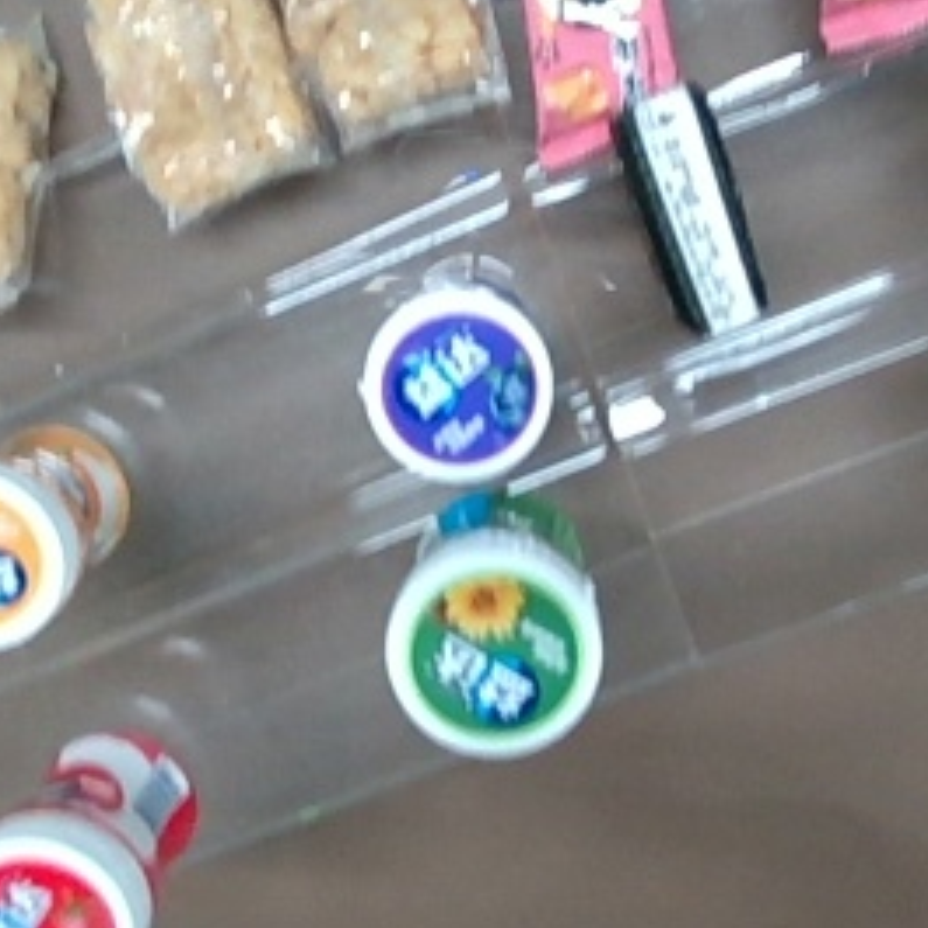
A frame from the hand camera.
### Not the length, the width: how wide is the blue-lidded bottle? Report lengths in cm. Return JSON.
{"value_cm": 5.7}

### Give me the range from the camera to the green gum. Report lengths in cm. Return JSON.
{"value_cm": 34.0}

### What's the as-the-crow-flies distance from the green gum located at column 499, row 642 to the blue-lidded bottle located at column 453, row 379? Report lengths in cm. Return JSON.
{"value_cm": 8.6}

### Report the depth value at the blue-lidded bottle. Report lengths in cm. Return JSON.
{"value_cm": 38.8}

